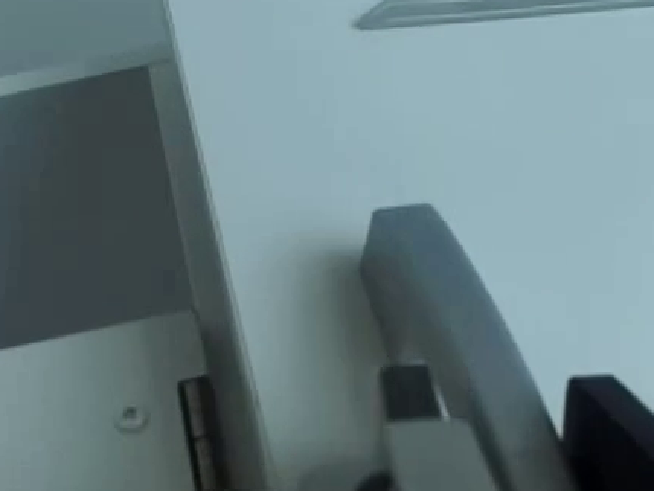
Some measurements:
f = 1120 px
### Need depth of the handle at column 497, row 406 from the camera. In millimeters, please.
166 mm

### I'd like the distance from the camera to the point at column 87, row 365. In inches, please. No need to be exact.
10 in

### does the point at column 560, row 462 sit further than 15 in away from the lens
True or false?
false

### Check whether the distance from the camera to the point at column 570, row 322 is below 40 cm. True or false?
true

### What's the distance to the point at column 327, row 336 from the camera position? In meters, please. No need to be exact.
0.21 m

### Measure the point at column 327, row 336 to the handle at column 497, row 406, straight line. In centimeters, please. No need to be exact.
5 cm

